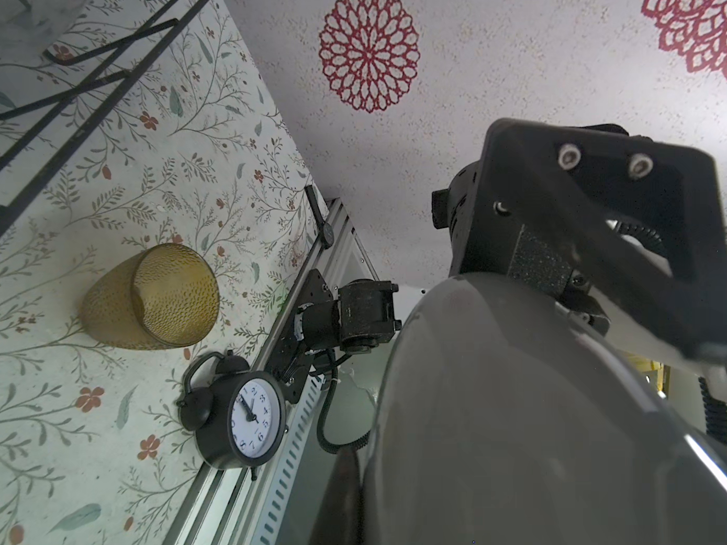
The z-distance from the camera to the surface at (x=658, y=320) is 0.07 meters.
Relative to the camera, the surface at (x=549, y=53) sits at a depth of 0.53 meters.
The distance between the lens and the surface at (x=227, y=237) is 0.44 meters.
